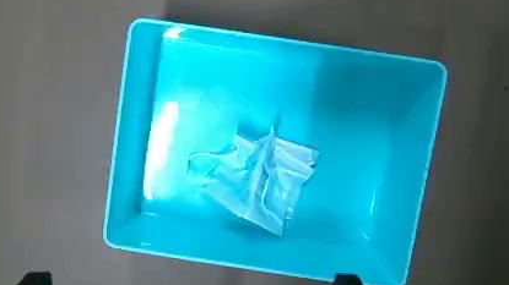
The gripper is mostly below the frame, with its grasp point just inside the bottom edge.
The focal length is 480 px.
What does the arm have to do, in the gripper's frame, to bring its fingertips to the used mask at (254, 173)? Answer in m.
0.039 meters to the right, 0.048 meters down, 0.376 meters forward.

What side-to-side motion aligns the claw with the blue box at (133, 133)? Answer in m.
0.098 meters to the left.

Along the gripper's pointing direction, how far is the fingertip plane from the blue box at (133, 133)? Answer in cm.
38.2 centimeters.

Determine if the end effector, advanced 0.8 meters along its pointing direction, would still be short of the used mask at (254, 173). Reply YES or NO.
NO.

